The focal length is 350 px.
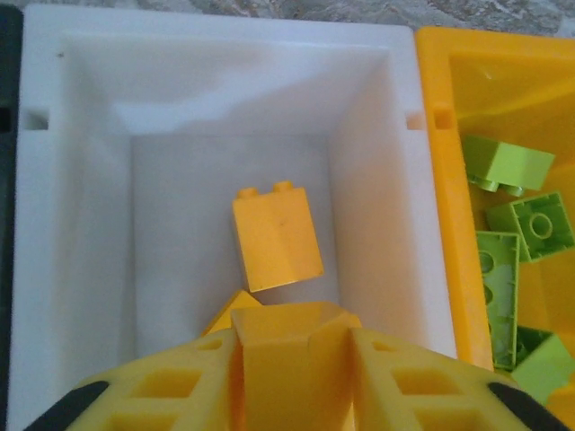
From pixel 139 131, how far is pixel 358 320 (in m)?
0.135

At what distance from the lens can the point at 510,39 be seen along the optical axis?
0.127 metres

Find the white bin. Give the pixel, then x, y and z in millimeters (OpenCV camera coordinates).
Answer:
[386,180], at (33, -13, 124)

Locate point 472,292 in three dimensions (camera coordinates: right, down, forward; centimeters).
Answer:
(5.6, 2.4, 10.8)

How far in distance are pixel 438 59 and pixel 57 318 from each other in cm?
14.0

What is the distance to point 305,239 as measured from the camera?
0.147 metres

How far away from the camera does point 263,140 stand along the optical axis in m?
0.183

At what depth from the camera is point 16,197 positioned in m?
0.090

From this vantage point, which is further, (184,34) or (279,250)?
(279,250)

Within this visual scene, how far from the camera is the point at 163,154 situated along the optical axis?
17.3cm

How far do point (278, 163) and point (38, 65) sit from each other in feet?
0.356

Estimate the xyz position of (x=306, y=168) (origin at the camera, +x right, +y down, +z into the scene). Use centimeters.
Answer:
(0.8, -2.5, 18.6)

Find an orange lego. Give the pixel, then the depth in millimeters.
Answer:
(287, 359), 71 millimeters

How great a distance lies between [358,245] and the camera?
15.2 centimetres

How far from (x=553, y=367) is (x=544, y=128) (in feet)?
0.403

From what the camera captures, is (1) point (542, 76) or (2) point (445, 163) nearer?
(2) point (445, 163)

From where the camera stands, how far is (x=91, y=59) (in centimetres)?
10.8

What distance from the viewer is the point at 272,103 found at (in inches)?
5.83

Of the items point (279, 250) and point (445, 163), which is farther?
point (279, 250)
